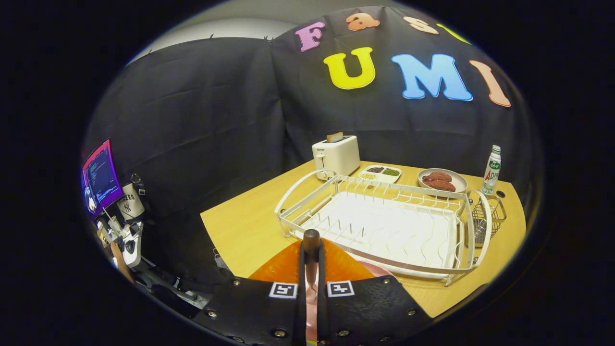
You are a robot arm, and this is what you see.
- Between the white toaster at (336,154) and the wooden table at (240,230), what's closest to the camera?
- Pretty sure it's the wooden table.
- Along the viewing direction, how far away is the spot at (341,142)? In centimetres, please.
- I'd say 57.7cm.
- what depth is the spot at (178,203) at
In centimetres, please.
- The depth is 67.6cm.
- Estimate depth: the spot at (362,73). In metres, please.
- Maybe 0.620m.
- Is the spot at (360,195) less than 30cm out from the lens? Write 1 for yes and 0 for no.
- 0
